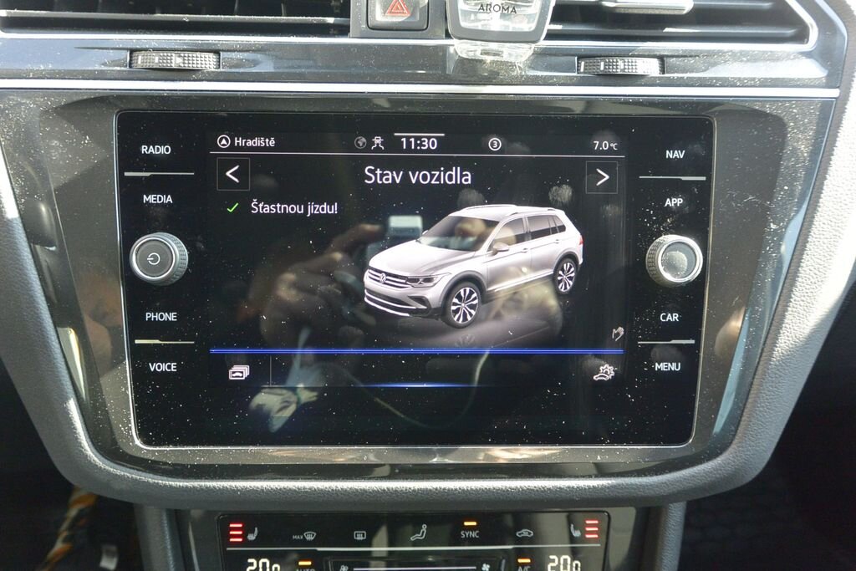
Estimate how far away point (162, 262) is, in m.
0.25
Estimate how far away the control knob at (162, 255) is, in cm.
25.7
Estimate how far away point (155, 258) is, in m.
0.25
